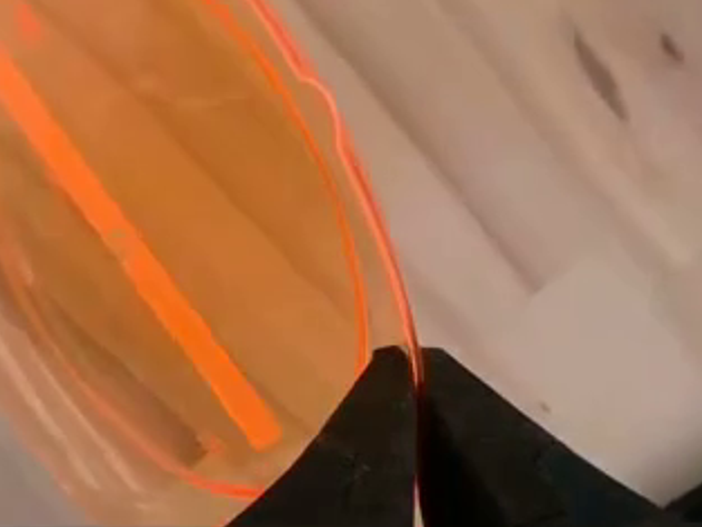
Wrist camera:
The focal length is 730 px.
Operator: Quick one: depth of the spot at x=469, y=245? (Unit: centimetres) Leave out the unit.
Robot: 22.1
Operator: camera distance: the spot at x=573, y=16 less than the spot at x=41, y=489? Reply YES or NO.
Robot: YES
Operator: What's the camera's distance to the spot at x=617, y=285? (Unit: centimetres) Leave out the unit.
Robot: 22.6
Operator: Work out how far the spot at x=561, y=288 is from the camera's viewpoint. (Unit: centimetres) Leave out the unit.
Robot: 22.6
